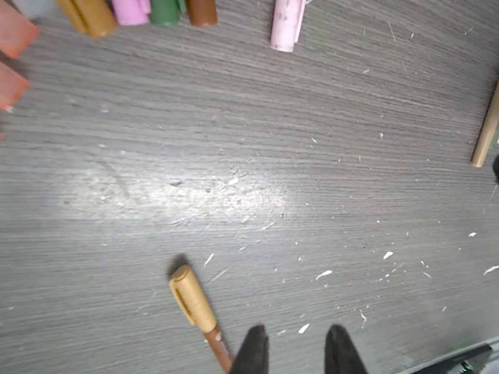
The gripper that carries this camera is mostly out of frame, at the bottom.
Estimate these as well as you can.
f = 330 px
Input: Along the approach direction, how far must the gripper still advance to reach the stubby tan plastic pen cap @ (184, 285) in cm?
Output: 9.7 centimetres.
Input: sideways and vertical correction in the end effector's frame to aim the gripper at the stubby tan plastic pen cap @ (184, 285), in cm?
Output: Left 6.9 centimetres / down 7.9 centimetres.
